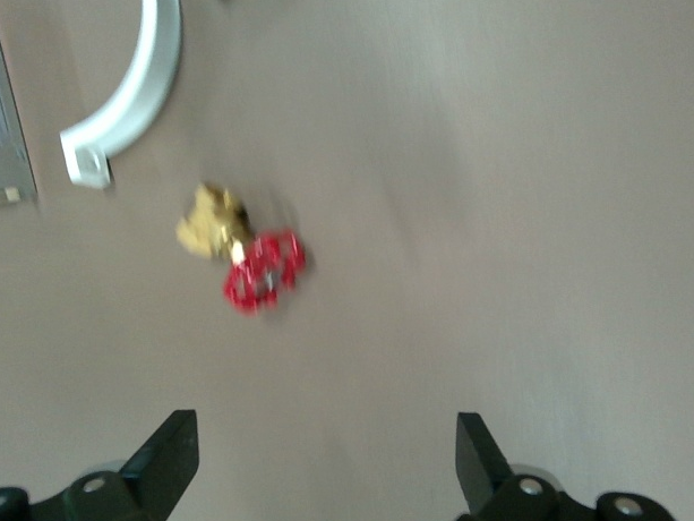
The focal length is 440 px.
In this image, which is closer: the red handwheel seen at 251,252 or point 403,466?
The red handwheel seen at 251,252 is the nearer one.
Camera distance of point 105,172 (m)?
It's 0.280 m away.
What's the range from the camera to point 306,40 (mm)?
245 mm.
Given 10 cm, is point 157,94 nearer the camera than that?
no
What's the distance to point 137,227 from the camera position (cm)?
Looks like 28.7 cm.
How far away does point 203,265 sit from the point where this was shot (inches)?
I'd say 11.0 in.
